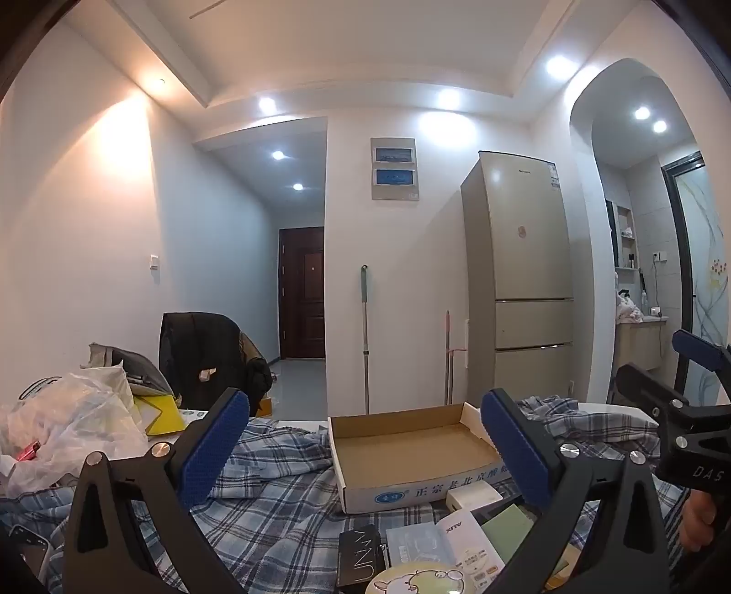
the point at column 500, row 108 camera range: 161.0 centimetres
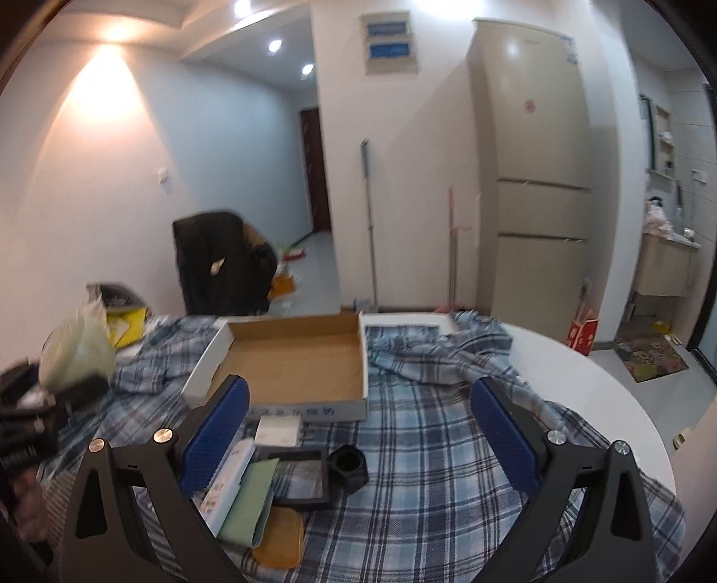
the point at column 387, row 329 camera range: 47.3 centimetres
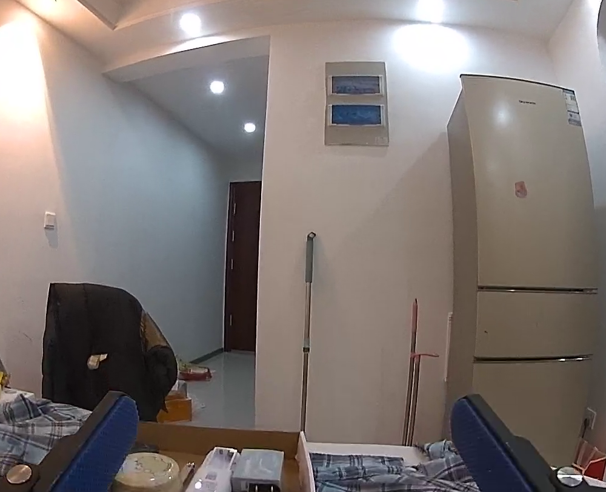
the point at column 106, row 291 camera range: 147.2 centimetres
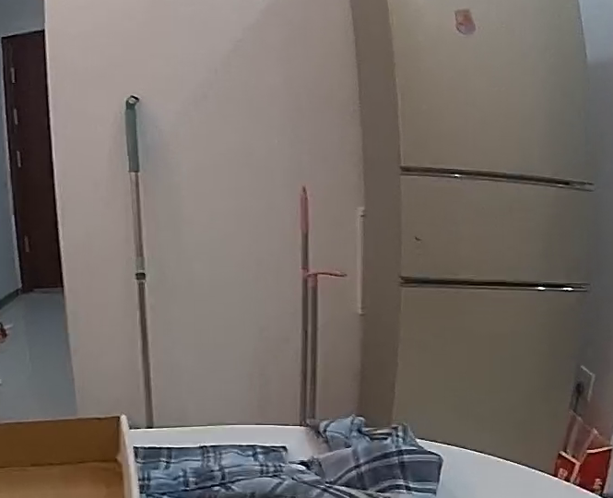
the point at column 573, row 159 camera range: 128.2 centimetres
